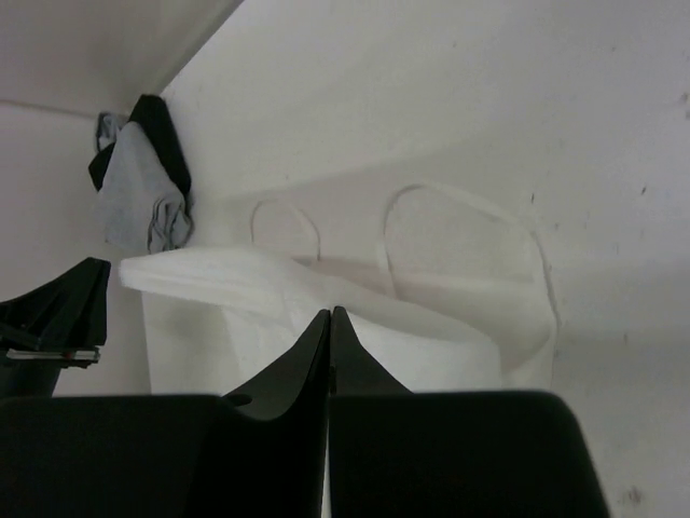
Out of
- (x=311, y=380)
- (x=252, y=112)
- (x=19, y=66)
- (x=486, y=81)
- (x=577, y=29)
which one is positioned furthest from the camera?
(x=19, y=66)

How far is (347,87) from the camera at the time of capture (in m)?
0.335

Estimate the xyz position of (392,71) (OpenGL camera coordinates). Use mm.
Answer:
(33, 136, -301)

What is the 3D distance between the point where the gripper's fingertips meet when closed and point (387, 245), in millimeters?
172

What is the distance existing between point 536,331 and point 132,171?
53.7 centimetres

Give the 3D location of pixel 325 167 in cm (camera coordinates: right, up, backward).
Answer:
(-1.9, 8.0, -36.0)

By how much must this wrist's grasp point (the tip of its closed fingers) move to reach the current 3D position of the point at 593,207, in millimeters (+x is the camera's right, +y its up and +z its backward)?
(130, 47, -63)

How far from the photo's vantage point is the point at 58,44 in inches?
21.01

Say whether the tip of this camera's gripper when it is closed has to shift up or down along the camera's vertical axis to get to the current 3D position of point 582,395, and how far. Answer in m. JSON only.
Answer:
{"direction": "down", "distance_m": 0.051}

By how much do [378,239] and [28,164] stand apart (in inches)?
27.11

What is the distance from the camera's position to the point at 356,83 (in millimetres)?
327

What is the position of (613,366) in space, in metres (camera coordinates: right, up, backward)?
(0.134, -0.052, -0.210)

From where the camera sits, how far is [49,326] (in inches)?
13.94

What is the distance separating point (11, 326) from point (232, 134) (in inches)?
10.85

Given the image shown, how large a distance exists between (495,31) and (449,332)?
0.182 meters

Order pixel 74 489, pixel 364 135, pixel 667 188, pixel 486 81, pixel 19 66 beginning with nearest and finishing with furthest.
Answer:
pixel 74 489
pixel 667 188
pixel 486 81
pixel 364 135
pixel 19 66

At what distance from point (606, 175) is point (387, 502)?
226 mm

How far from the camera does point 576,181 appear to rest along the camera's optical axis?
0.218 m

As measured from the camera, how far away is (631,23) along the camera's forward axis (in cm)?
19.6

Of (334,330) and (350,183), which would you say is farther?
(350,183)

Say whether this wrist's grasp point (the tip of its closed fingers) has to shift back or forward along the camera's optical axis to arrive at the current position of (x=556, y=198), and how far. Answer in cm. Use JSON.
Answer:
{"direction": "forward", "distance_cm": 7.6}

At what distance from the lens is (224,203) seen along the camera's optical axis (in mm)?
491

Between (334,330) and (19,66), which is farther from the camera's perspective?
(19,66)

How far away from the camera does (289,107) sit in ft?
1.285

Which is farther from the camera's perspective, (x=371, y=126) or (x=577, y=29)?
(x=371, y=126)

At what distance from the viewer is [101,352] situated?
747 mm

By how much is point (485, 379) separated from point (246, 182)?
0.316 metres
